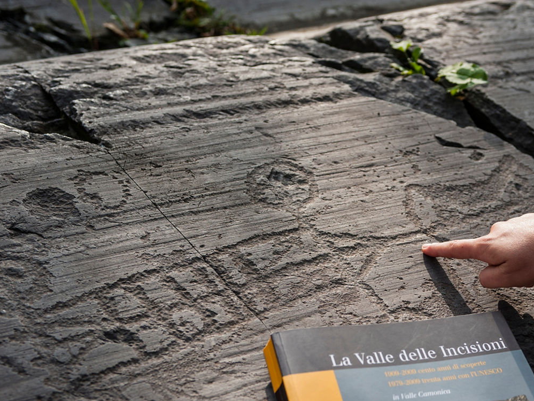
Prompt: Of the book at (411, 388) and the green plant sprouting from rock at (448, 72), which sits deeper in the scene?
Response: green plant sprouting from rock

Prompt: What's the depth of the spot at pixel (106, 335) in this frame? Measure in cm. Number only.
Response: 59.5

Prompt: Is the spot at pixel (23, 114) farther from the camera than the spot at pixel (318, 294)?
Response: Yes

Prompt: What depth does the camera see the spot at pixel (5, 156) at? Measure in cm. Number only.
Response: 70.6

